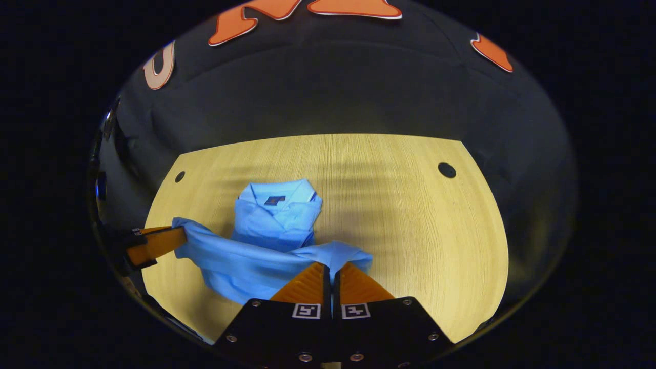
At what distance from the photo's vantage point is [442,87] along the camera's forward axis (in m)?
0.257

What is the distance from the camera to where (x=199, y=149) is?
0.496 m

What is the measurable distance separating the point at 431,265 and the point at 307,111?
0.478m

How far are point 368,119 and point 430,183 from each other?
0.249 meters

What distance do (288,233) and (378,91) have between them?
0.402 m

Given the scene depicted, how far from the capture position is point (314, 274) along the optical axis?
11.2 cm

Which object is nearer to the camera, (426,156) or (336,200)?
(336,200)

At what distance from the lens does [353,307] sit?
6.5 centimetres

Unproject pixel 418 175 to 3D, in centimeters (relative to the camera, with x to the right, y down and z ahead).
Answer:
(21.1, -3.5, 34.1)

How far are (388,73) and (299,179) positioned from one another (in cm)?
34.9

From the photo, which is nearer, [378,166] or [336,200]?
[336,200]

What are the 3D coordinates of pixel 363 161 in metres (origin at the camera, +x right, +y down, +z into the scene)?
(0.084, -0.075, 0.384)

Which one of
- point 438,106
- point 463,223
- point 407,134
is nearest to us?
point 463,223

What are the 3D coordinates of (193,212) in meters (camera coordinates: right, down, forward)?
(-0.362, 0.073, 0.324)

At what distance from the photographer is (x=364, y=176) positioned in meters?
0.353

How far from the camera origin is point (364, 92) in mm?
322

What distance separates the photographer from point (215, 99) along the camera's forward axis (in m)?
0.297

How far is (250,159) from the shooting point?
434 millimetres

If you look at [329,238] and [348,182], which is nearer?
[329,238]

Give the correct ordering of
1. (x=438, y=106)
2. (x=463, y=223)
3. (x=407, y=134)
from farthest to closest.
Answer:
(x=407, y=134) → (x=438, y=106) → (x=463, y=223)

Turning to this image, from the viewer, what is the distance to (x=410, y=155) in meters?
0.388

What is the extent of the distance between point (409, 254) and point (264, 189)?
12.78 inches

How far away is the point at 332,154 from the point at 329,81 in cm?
20.8
